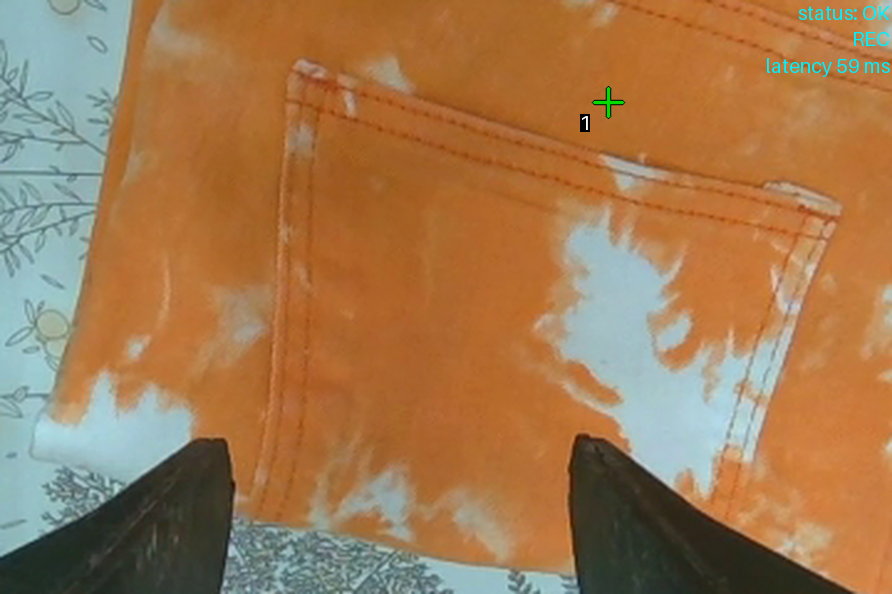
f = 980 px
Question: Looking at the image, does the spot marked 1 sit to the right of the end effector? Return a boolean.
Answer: true

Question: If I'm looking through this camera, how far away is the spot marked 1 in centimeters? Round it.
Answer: 25 cm

